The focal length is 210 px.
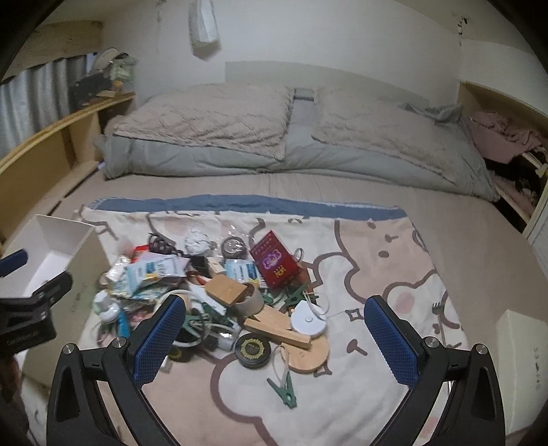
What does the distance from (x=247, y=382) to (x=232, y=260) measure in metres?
0.205

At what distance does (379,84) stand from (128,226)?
127.2 cm

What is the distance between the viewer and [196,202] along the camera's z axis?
1.611 ft

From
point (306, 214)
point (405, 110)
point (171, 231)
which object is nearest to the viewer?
point (171, 231)

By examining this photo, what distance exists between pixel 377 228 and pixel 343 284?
0.188 m

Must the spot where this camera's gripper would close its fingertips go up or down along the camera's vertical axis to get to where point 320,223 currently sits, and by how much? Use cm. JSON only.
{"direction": "up", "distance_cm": 6.2}

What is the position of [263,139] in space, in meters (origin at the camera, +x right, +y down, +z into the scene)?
(-0.040, -0.327, 0.671)

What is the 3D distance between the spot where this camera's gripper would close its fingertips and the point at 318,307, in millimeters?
188

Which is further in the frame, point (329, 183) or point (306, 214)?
point (329, 183)

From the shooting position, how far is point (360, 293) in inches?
13.45

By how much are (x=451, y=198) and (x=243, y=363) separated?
0.939 metres

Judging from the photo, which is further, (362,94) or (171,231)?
(362,94)

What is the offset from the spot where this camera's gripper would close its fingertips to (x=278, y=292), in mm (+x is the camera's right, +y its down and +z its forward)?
(4, 51, 191)

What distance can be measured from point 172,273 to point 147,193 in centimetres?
44.7

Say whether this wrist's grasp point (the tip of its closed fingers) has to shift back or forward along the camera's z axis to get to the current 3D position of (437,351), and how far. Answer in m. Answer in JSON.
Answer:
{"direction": "back", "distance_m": 0.075}

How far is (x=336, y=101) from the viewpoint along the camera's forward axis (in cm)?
72.0

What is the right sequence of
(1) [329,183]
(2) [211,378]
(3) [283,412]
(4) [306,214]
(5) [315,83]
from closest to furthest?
(3) [283,412] < (2) [211,378] < (4) [306,214] < (1) [329,183] < (5) [315,83]

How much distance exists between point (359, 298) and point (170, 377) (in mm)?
323

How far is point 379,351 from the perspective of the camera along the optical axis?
0.254m

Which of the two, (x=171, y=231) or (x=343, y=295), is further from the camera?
(x=171, y=231)

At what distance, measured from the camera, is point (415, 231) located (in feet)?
1.433

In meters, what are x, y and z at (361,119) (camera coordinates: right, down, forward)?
(0.329, -0.445, 0.679)

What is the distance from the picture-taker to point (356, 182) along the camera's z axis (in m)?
0.693

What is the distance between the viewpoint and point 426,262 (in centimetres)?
37.0

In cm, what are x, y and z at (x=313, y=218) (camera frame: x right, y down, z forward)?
(8.4, -3.7, 46.2)

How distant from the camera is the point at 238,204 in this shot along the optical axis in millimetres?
483

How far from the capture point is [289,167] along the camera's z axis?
0.707 metres
